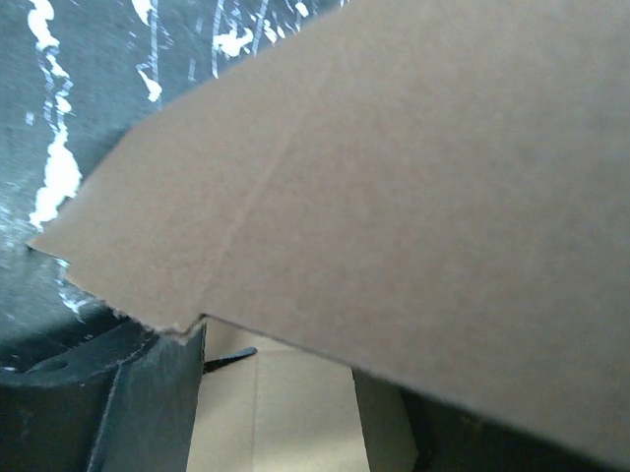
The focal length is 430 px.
The nearer to the camera, of the point at (x=45, y=66) and the point at (x=152, y=394), is the point at (x=152, y=394).
Between the point at (x=22, y=277) and the point at (x=607, y=431), the one that comes first in depth is the point at (x=607, y=431).
Along the camera's viewing axis, the point at (x=43, y=237) is 129 millimeters out.
The distance of the point at (x=82, y=141) from the point at (x=43, y=237) is about 38 millimeters.
Looking at the point at (x=167, y=65) and the point at (x=82, y=141), the one further back is the point at (x=167, y=65).
The point at (x=22, y=277) lies at a distance from the point at (x=167, y=65) of about 98 millimeters.
